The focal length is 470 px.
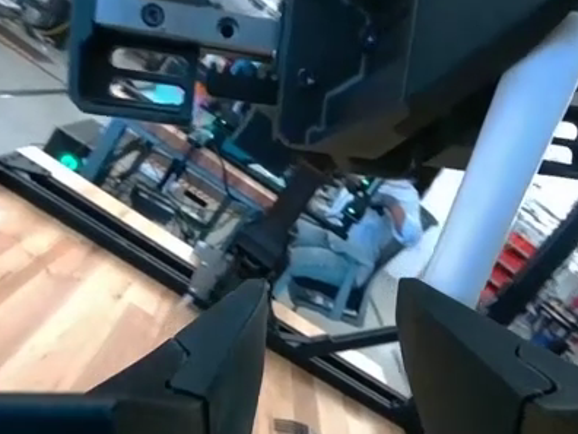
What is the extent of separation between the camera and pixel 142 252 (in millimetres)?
700

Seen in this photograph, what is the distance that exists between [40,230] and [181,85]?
558mm

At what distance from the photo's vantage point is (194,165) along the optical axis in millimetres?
1700

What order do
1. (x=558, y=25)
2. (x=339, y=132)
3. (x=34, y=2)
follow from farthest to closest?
(x=34, y=2) → (x=339, y=132) → (x=558, y=25)

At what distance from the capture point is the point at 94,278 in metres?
0.599

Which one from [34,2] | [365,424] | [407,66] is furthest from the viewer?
[34,2]

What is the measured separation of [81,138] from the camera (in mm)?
2117

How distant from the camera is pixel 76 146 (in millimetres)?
2072

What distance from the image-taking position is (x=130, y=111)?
0.467 feet

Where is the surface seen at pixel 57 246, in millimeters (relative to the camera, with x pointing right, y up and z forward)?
(-297, -38, 609)

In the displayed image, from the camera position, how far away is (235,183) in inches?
67.54

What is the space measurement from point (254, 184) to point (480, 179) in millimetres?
1659

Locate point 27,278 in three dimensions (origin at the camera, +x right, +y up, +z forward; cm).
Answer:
(-28.8, -6.7, 52.0)

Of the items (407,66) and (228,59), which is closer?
(407,66)

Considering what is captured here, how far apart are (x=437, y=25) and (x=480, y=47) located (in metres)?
0.012

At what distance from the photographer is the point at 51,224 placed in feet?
2.119

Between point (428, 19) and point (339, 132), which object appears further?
point (339, 132)

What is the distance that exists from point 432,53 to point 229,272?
0.657 m

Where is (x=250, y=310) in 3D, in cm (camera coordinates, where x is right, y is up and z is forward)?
(-0.7, -1.7, 8.6)

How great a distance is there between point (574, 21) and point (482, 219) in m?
0.035

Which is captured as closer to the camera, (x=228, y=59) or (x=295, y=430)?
(x=228, y=59)

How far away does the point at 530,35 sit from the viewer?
74 millimetres

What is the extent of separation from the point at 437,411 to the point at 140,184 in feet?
9.849
